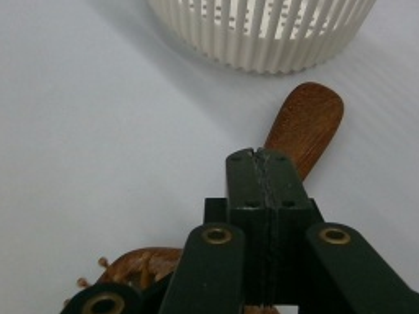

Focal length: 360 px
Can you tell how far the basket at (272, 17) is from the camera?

About 16.7 cm.

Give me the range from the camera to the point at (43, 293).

About 14.7 cm.

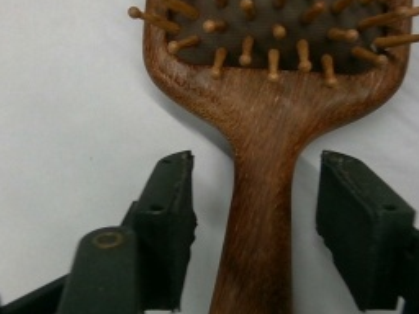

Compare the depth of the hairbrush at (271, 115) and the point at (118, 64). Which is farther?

The point at (118, 64).

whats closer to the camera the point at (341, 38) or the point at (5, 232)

The point at (341, 38).

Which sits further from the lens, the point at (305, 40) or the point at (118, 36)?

The point at (118, 36).

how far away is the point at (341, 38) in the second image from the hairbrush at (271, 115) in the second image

About 2.6 cm.

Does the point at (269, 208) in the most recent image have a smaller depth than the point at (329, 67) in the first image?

Yes.

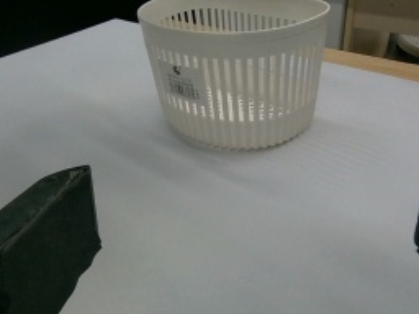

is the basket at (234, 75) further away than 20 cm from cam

Yes.

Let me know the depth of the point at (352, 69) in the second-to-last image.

About 9.2 cm.

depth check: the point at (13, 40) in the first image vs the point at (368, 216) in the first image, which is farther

The point at (13, 40) in the first image.

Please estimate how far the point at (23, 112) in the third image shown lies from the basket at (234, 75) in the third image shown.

About 26.2 cm.

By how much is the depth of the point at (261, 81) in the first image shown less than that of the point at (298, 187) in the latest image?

5.4 cm.

